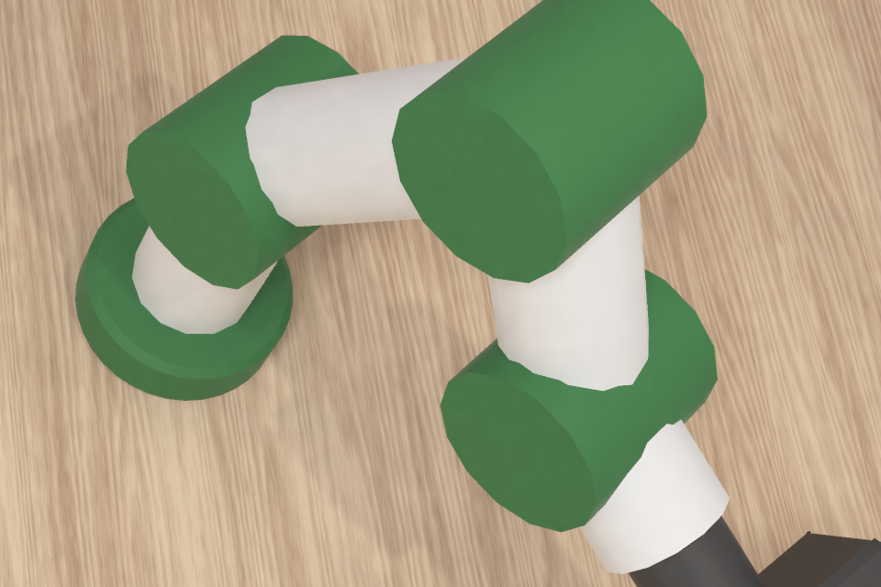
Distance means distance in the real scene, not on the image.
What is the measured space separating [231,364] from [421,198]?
254 millimetres

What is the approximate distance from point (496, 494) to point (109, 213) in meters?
0.290

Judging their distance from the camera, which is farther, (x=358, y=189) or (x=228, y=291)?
(x=228, y=291)

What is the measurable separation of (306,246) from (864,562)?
0.348m

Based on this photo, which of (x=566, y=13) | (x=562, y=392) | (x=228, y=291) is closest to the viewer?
(x=566, y=13)

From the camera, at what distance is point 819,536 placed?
0.855m

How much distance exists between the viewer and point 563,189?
2.145 ft

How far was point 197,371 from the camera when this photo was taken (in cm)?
92.5

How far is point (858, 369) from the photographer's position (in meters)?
1.111

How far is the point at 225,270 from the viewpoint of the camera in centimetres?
83.1

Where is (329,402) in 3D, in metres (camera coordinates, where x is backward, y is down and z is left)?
(-0.982, 0.055, 0.056)

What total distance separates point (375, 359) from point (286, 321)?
66 millimetres

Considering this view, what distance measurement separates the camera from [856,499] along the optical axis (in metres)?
1.072

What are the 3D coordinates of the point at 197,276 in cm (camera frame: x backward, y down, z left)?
(-88.2, -0.8, 11.0)

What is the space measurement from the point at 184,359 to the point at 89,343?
0.053 meters

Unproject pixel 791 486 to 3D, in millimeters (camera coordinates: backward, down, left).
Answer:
(-1060, 106, -192)

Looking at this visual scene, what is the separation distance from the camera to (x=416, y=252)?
1.039 meters

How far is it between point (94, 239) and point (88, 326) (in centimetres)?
4.2

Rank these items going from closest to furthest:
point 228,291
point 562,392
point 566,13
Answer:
point 566,13 < point 562,392 < point 228,291

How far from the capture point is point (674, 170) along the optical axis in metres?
1.126

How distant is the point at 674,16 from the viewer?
3.863ft

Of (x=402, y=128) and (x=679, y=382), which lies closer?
(x=402, y=128)

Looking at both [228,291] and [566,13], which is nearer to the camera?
[566,13]
